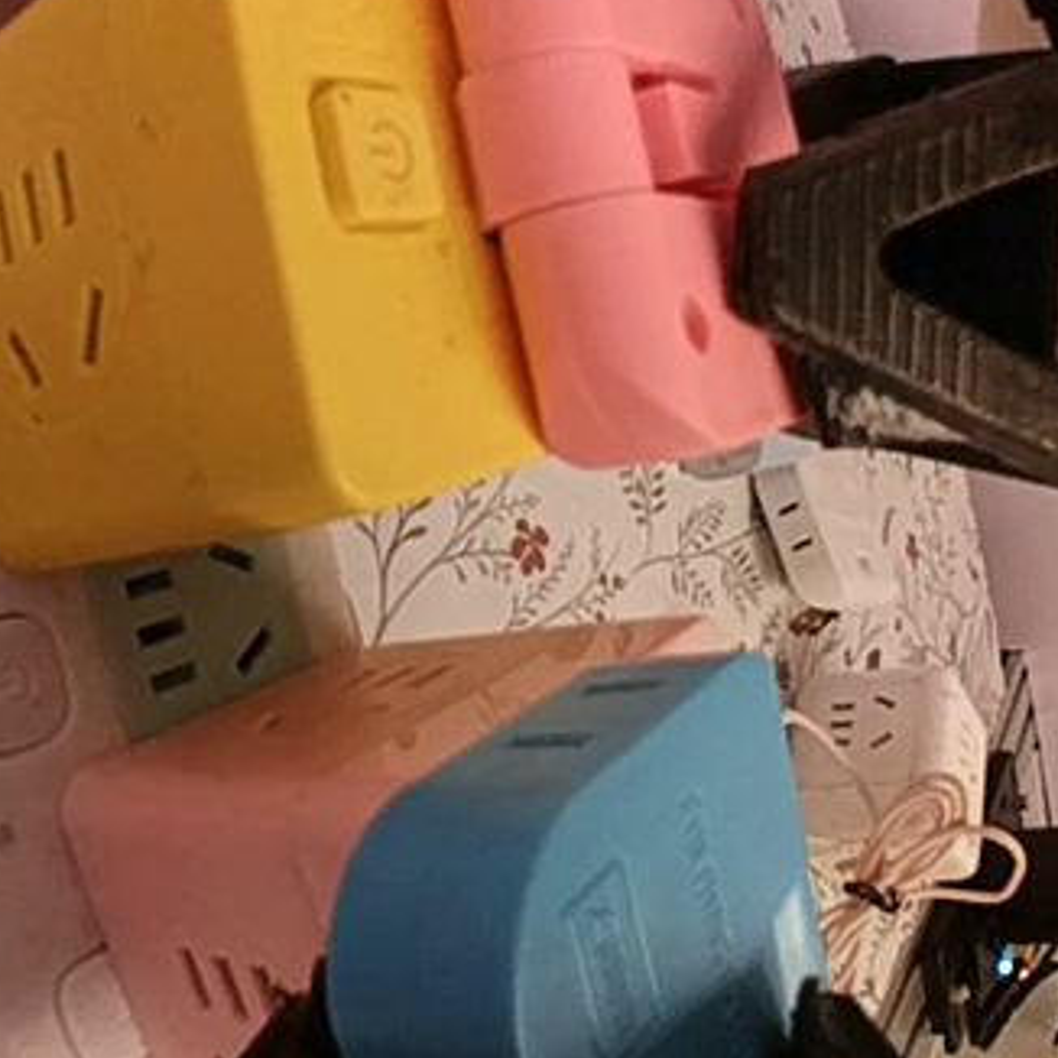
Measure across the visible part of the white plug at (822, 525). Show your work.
Real size ≈ 5.0 cm
Edge pixels: (805, 459), (843, 607)
Size in pixels = √((843 - 805)² + (607 - 459)²) = 153 px
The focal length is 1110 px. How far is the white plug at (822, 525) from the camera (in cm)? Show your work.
Depth = focal length × real size / size in pixels = 1110 × 5.0 / 153 = 36.3 cm
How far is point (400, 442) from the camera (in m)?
0.089
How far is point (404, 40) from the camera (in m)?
0.094
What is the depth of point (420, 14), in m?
0.096
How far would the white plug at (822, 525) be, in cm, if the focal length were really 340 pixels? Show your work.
Depth = focal length × real size / size in pixels = 340 × 5.0 / 153 = 11.1 cm
